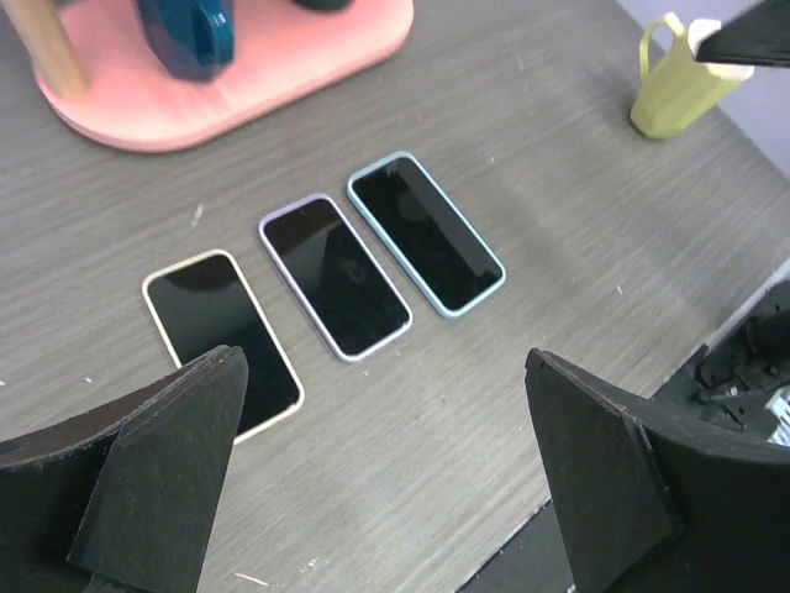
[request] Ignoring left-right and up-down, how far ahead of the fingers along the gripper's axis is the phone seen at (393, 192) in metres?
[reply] 0.299 meters
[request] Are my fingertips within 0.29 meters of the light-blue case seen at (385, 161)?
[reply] no
